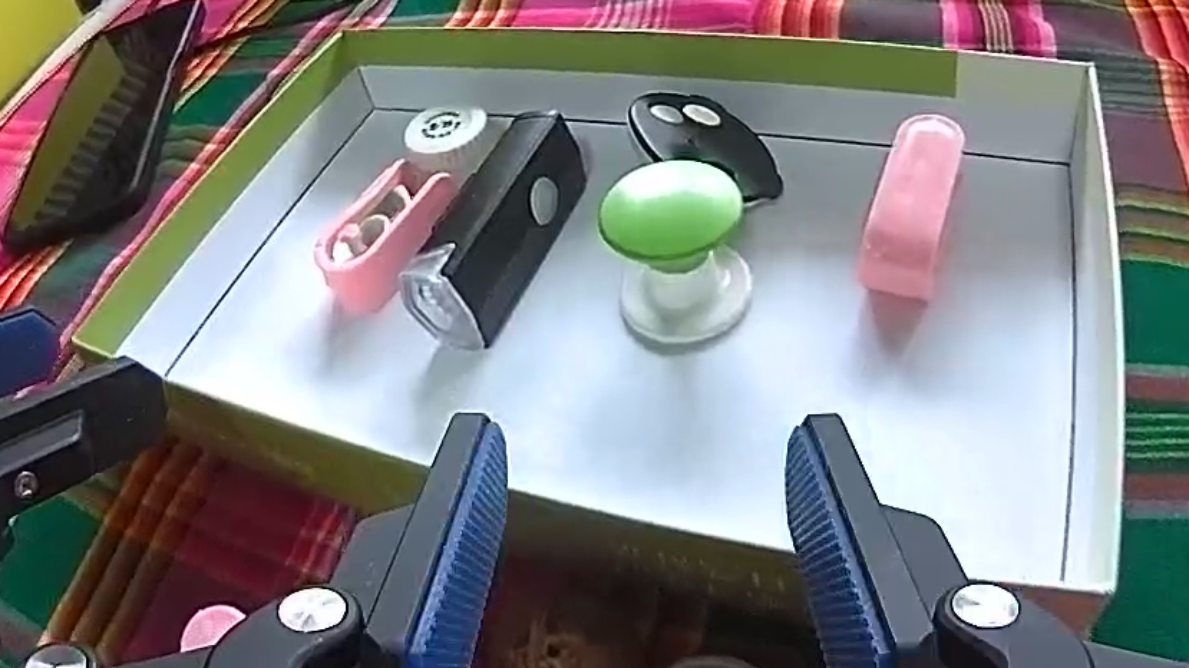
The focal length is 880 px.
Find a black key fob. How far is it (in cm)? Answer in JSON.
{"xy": [696, 136], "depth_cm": 23.9}
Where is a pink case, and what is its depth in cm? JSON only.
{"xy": [911, 212], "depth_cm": 19.9}
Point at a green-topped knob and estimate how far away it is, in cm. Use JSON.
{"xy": [677, 234], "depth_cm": 19.6}
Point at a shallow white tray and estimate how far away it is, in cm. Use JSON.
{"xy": [1100, 406], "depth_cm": 15.2}
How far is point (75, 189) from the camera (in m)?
0.304
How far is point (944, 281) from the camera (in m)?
0.210
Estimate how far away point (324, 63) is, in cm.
28.3
